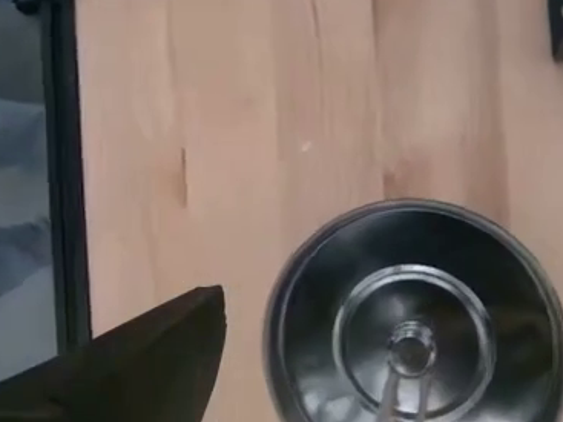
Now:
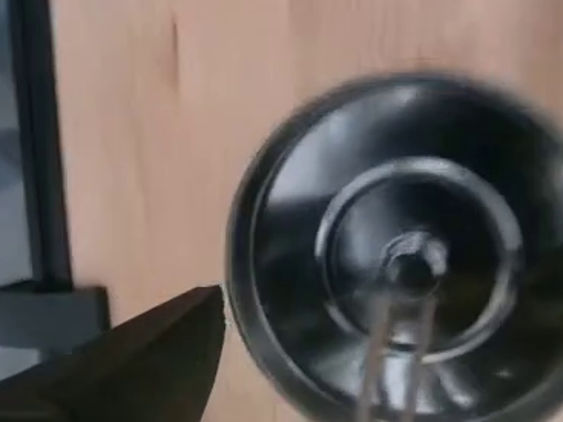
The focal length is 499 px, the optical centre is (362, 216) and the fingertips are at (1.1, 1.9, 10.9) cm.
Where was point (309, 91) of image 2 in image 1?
[295, 205]
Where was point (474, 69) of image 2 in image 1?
[431, 180]
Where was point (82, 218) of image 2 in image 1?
[103, 316]
